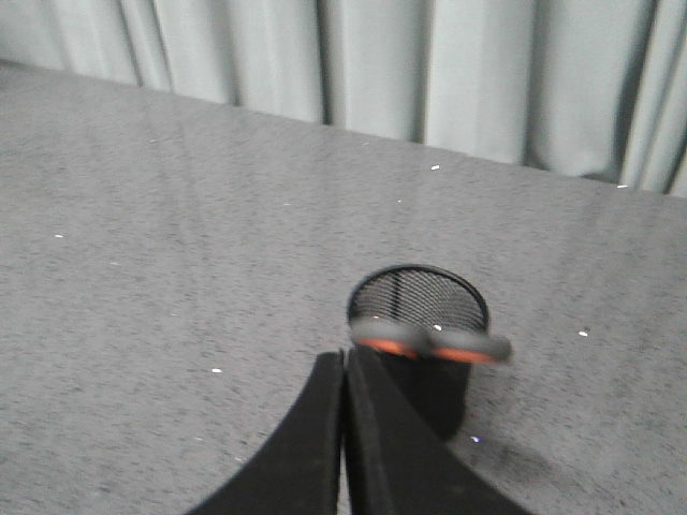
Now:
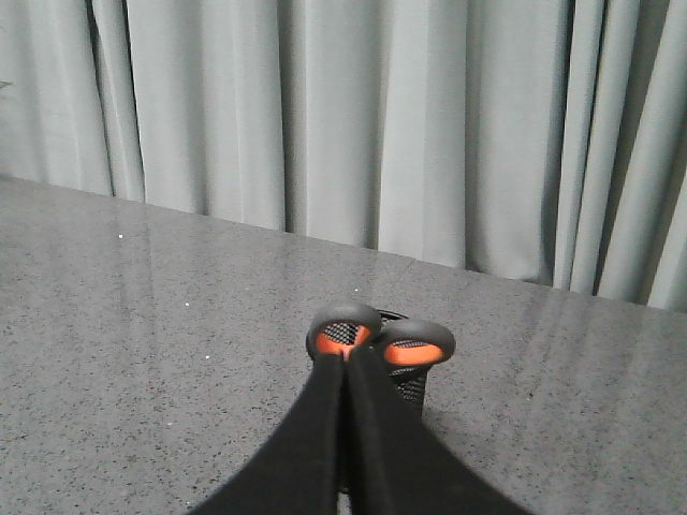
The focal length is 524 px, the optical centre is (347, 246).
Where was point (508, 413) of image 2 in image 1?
[560, 352]
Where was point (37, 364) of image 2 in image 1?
[88, 302]
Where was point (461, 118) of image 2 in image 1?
out of view
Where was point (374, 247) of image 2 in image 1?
[421, 140]
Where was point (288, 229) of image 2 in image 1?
[326, 118]
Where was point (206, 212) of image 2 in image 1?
[238, 102]
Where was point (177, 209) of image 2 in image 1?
[208, 100]
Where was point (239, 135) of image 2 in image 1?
[265, 17]
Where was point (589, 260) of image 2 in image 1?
[667, 154]
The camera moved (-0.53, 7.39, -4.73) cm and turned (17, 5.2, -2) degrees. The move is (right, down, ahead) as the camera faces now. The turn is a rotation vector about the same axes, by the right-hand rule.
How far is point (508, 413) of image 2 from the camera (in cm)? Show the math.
In image 1: (560, 352)
Lens distortion: small
Corrected for the turn = (560, 352) rotated by (-17, -5.2, 2) degrees = (520, 530)
Shift in y = 530 - 413 = 117 px
Pixels from centre = 530 - 246 = 284 px
Depth = (focal length * move down - pixels from centre * move ahead) / shift = (524 * 7.39 - 284 * (-4.73)) / 117 = (3872.36 - (-1343.32)) / 117 = 5215.68 / 117 = 44.6 cm
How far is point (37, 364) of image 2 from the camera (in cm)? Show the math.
In image 1: (88, 302)
Lens distortion: small
Corrected for the turn = (88, 302) rotated by (-17, -5.2, 2) degrees = (-4, 466)
Shift in y = 466 - 364 = 102 px
Pixels from centre = 466 - 246 = 220 px
Depth = (focal length * move down - pixels from centre * move ahead) / shift = (524 * 7.39 - 220 * (-4.73)) / 102 = (3872.36 - (-1040.6)) / 102 = 4912.96 / 102 = 48.2 cm
